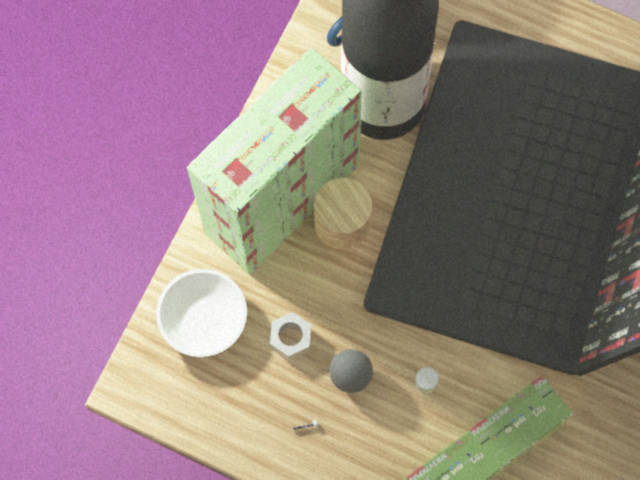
<question>Give the depth of the spot at <638, 136> relative to the camera. In feet, please. Reply in plain English.</question>
<answer>The camera is separated from the spot at <638, 136> by 5.5ft.</answer>
<question>Is the spot at <206, 40> more remote from the camera than the box at <278, 159>? (yes/no)</question>
<answer>Yes.</answer>
<question>What's the camera's distance to the cylinder at <426, 380> in feet? Reply in plain English.</question>
<answer>Measured from the camera, the cylinder at <426, 380> is 5.2ft away.</answer>
